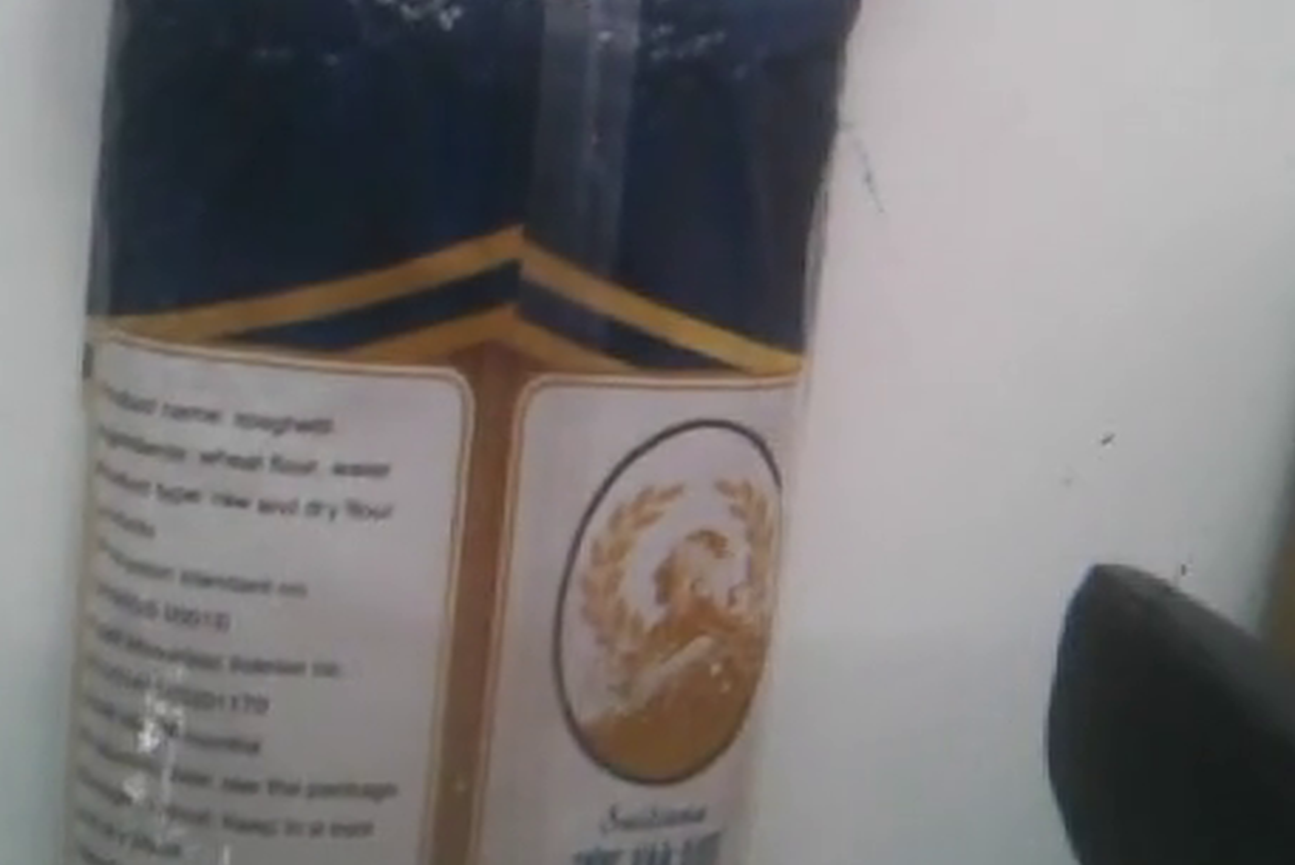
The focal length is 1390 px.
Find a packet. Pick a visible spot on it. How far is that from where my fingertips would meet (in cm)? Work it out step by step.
Where the fingertips would meet: pixel (504, 669), depth ≈ 12.0 cm
Packet: pixel (457, 389), depth ≈ 14.5 cm
Forward = object depth - fingertip depth = 14.5 - 12.0 = 2.5 cm
Right of the fingertips ≈ -0.5 cm
Down from the fingertips ≈ -2.2 cm
Distance = √(forward² + right² + down²) = √(2.5² + (-0.5)² + (-2.2)²) = 3.4 cm
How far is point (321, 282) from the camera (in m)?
0.142
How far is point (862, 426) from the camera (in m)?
0.191
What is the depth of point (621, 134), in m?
0.142
